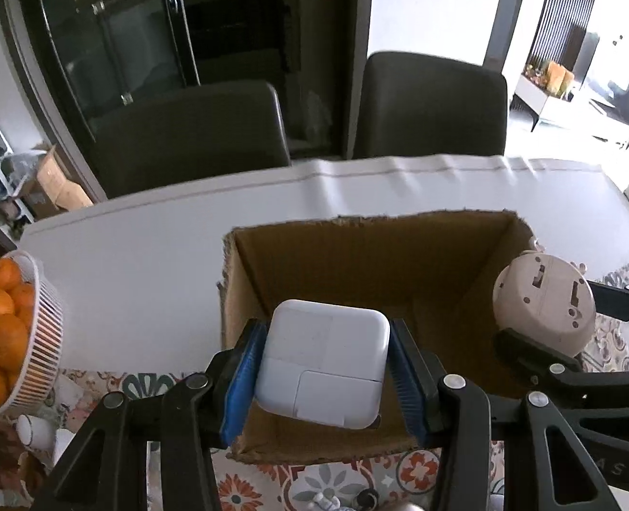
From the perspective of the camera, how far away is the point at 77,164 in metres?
1.170

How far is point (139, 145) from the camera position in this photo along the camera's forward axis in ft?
1.416

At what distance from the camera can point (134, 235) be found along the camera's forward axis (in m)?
0.390

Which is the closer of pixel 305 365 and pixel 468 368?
pixel 305 365

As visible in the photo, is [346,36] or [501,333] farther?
[346,36]

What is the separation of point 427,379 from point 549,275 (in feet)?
0.379

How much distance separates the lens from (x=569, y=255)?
354 millimetres

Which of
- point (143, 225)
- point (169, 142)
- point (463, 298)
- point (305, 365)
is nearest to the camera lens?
point (305, 365)

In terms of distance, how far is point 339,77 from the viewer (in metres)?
1.266

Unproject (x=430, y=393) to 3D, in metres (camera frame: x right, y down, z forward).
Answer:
(0.031, 0.038, 0.071)

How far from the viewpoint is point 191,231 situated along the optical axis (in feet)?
1.282

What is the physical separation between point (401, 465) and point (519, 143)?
2385mm

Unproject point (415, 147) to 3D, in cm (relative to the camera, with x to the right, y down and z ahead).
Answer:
(22.9, -24.8, 61.7)

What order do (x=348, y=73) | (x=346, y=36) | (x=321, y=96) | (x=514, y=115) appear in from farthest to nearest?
1. (x=514, y=115)
2. (x=321, y=96)
3. (x=348, y=73)
4. (x=346, y=36)

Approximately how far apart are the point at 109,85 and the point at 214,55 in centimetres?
53.7

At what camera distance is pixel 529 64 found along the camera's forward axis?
163.0cm

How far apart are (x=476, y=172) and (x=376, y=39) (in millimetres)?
888

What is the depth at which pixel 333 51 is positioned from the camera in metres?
1.166

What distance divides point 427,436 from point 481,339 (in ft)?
0.861

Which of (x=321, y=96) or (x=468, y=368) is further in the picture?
(x=321, y=96)

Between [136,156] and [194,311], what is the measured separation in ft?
1.056

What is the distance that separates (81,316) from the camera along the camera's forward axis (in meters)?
0.317

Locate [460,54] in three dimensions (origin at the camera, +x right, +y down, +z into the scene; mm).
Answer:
(669, -932, 1007)
